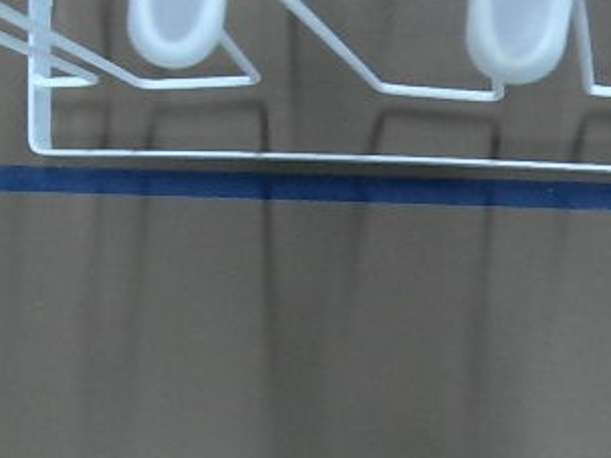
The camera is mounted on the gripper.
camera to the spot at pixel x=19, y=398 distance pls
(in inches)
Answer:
14.6 in
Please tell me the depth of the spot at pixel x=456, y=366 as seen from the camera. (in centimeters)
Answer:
33.3 cm
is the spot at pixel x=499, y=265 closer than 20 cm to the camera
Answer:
no
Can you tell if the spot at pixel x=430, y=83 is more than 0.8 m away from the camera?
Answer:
no
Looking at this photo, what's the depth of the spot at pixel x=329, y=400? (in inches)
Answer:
13.5 in
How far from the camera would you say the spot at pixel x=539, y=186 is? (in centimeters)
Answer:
32.5 cm
